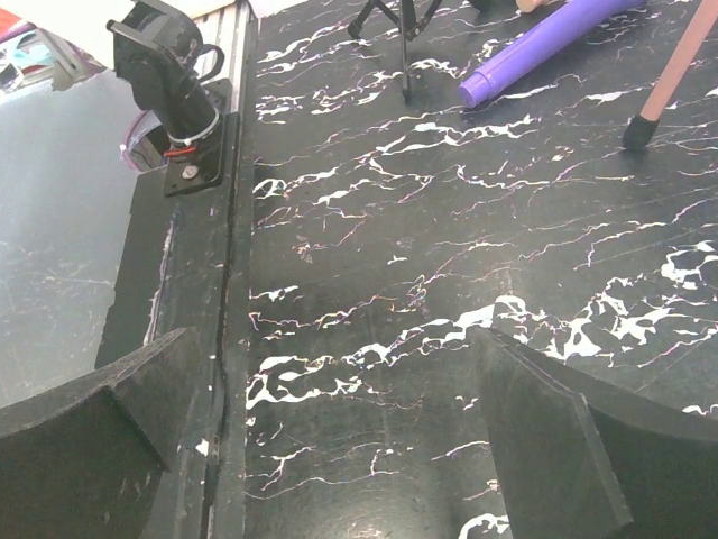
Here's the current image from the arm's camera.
Input: Range to point (x=502, y=43), in inches?
Output: Approximately 20.9 inches
Input: Could you estimate how much farther point (x=577, y=160) is from the camera than point (x=121, y=437), in inches?
Output: Approximately 12.3 inches
Input: distance camera point (x=609, y=246)
Answer in inches.
Output: Approximately 14.2 inches
Input: Along the viewing direction, how far away is point (x=219, y=165), in inches?
Output: Approximately 21.0 inches
Input: Which is nearest the camera out of point (x=148, y=447) and point (x=111, y=90)?
Output: Point (x=148, y=447)
